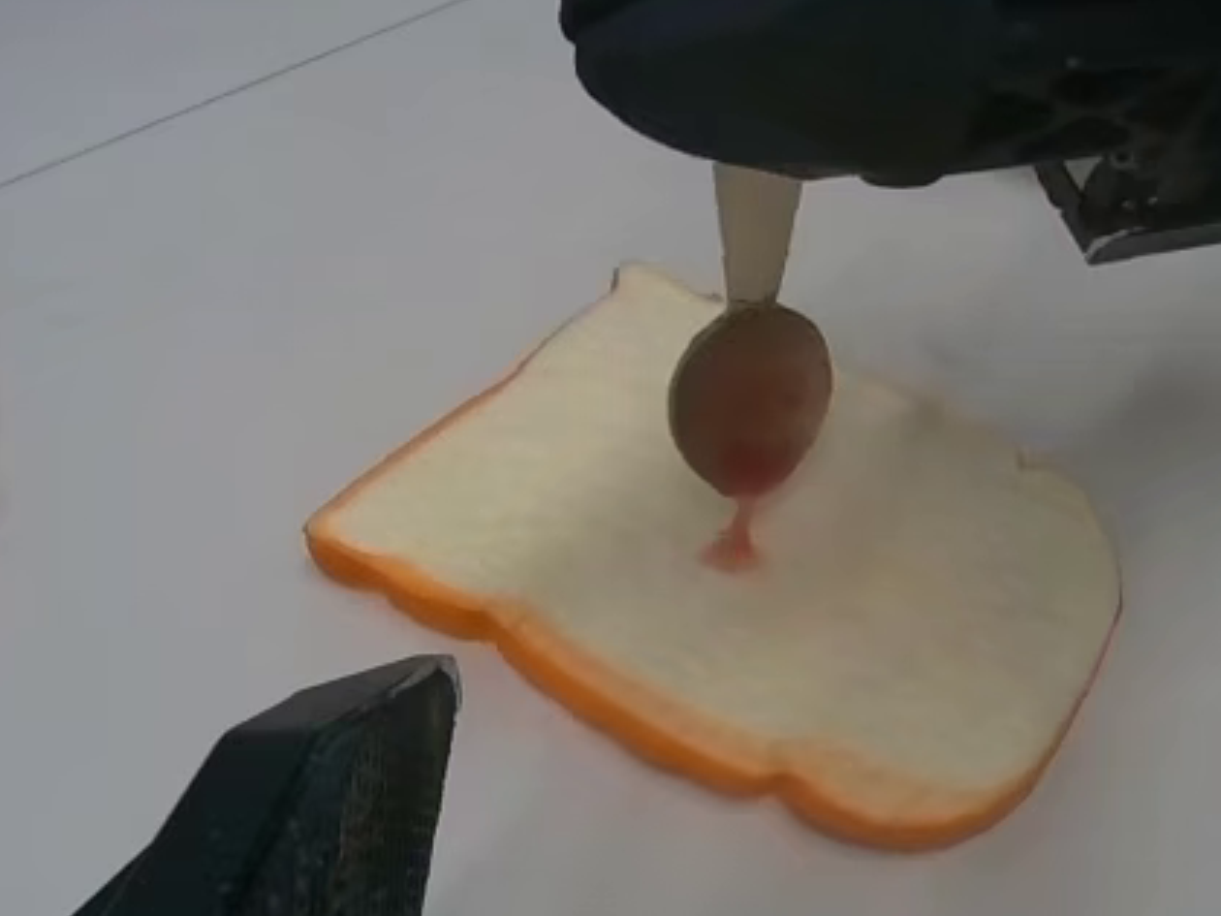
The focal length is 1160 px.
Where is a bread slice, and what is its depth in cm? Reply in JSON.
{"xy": [891, 676], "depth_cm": 21.2}
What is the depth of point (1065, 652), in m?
0.22
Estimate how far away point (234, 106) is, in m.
0.34
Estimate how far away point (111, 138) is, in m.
0.32
